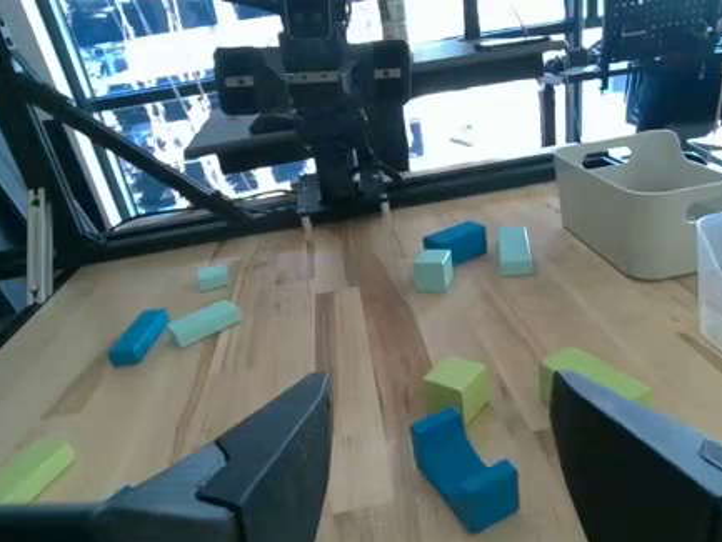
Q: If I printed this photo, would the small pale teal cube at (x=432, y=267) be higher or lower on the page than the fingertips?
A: Higher
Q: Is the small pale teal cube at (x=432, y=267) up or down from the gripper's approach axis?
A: Down
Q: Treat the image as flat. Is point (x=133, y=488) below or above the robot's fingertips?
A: Below
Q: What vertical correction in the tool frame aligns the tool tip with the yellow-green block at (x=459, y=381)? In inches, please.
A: 4.2 inches down
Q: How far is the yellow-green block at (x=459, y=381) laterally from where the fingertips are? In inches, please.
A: 1.1 inches right
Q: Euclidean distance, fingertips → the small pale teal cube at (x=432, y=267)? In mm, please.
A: About 399 millimetres
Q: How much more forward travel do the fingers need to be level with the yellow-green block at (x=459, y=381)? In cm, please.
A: About 19.9 centimetres
